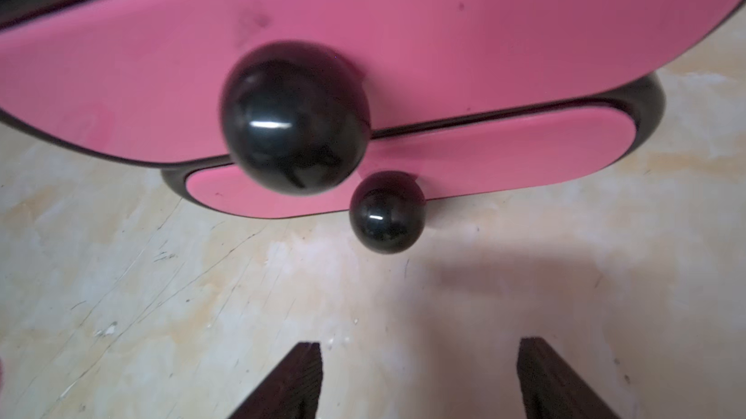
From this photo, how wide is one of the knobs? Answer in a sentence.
The span of one of the knobs from edge to edge is 3.0 cm.
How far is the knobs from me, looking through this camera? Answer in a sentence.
The scene depth at the knobs is 6.2 cm.
